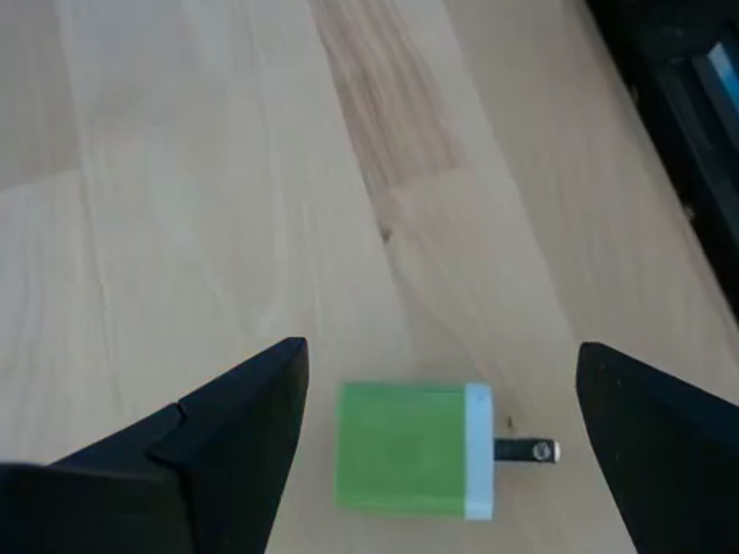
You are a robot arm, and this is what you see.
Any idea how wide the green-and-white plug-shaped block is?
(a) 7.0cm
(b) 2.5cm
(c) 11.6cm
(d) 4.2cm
d
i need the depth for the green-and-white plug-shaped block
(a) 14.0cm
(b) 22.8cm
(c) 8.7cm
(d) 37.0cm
a
